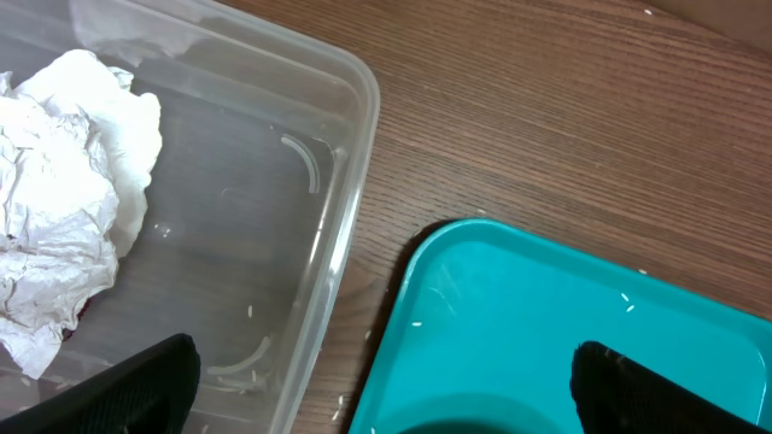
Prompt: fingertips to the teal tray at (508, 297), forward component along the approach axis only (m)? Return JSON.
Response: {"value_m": 0.141}

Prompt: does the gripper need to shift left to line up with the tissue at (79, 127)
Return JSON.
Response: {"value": true}

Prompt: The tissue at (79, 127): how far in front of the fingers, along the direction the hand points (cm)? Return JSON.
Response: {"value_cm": 10.9}

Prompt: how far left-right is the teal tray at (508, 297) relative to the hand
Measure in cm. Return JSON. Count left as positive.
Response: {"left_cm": -8.2}

